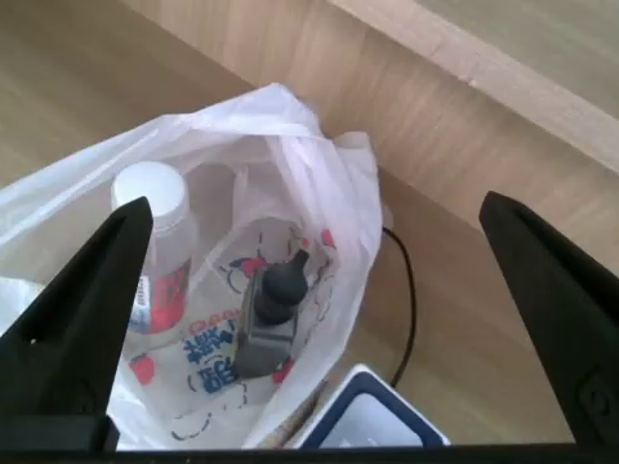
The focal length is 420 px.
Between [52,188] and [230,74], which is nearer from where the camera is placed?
[52,188]

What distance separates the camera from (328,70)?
46.1 centimetres

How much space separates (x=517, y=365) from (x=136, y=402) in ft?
1.325

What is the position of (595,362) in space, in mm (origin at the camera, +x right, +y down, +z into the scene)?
(54, 25, 83)

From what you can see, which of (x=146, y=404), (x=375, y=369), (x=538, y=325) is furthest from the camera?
(x=375, y=369)

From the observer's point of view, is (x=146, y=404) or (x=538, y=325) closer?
(x=538, y=325)

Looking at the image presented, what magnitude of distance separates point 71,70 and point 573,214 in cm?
59.0

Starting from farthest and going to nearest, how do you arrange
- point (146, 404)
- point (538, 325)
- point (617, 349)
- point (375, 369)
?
point (375, 369) > point (146, 404) > point (538, 325) > point (617, 349)

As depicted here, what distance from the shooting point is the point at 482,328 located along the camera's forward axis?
489 mm

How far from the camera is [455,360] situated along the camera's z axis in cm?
45.8

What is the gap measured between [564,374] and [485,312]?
1.439 ft

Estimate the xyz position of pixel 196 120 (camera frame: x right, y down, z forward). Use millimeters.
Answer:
(-87, -86, 319)

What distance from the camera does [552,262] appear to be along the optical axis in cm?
9.7

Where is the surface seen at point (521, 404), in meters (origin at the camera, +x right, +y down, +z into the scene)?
(0.223, 0.181, 0.455)

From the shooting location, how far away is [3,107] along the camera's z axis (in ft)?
1.438

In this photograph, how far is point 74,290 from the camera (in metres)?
0.086

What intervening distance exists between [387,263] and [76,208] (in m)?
0.332

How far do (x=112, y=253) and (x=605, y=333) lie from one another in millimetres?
103

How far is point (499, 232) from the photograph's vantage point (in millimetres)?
118

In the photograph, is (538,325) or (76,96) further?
(76,96)

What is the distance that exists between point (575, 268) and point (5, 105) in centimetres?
54.6

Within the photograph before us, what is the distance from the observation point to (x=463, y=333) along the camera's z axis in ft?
1.567

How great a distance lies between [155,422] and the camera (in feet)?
0.871
